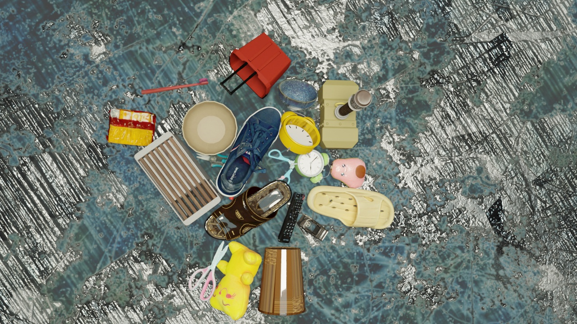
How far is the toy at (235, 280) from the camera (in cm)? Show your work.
Opposite edges: (245, 246), (223, 312)
True size across the line of sight ≈ 19.5 cm
Apparent size = √((245 − 223)² + (312 − 246)²) = 70 px
Focal length ≈ 410 px
Distance from the camera = focal length × true size ÷ apparent size = 410 × 19.5 ÷ 70 = 114.2 cm
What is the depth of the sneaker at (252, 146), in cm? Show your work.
Opposite edges: (273, 107), (229, 197)
True size across the line of sight ≈ 27.4 cm
Apparent size = √((273 − 229)² + (197 − 107)²) = 100 px
Distance from the camera = focal length × true size ÷ apparent size = 410 × 27.4 ÷ 100 = 112.3 cm
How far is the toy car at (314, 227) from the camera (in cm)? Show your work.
Opposite edges: (299, 219), (325, 236)
True size across the line of sight ≈ 8.9 cm
Apparent size = √((325 − 299)² + (236 − 219)²) = 31 px
Distance from the camera = focal length × true size ÷ apparent size = 410 × 8.9 ÷ 31 = 117.7 cm
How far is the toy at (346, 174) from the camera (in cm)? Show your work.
Opposite edges: (330, 173), (365, 173)
True size across the line of sight ≈ 10.3 cm
Apparent size = 365 − 330 = 35 px
Distance from the camera = focal length × true size ÷ apparent size = 410 × 10.3 ÷ 35 = 120.7 cm
